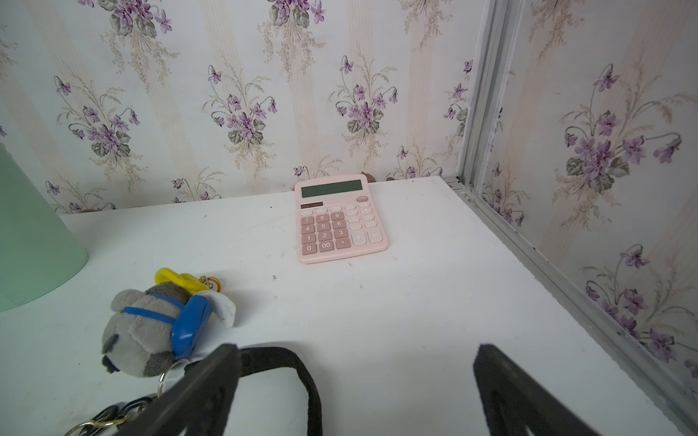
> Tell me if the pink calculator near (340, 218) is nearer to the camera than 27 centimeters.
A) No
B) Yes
A
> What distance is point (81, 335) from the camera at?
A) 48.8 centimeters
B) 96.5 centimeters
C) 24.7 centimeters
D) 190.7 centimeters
C
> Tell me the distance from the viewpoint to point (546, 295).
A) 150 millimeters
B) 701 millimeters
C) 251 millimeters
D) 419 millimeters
C
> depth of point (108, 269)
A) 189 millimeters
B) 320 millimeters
B
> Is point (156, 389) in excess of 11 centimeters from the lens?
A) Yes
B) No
A
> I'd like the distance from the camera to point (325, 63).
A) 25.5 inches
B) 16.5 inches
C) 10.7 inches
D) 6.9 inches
B
